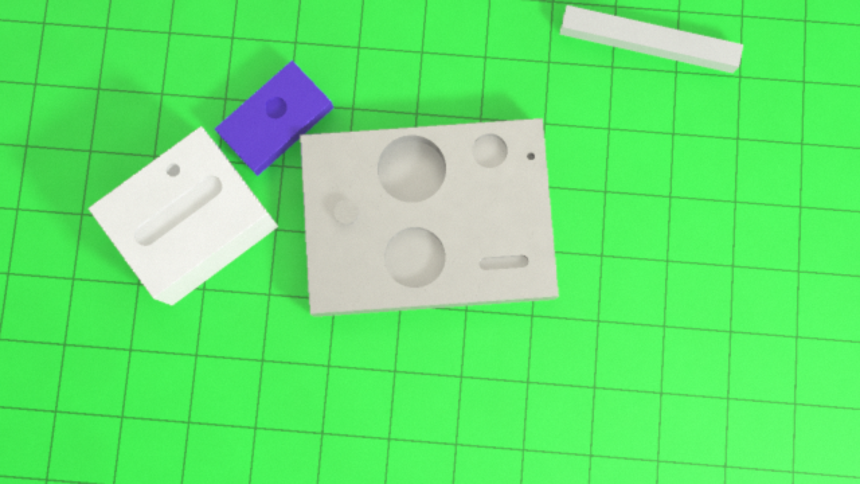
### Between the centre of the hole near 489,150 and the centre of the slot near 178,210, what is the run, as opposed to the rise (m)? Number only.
0.21

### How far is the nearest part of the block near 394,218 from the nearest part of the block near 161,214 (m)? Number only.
0.02

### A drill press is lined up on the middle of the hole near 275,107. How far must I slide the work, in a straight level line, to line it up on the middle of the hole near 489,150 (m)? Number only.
0.15

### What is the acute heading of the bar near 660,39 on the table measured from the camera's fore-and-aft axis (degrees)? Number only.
76

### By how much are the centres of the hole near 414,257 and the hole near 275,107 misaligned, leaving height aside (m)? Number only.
0.14

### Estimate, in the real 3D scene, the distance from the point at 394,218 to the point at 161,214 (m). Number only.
0.15

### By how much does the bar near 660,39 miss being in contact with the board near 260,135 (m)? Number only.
0.17

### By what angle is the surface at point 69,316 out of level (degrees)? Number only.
0

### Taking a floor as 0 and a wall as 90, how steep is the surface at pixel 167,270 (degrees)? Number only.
0

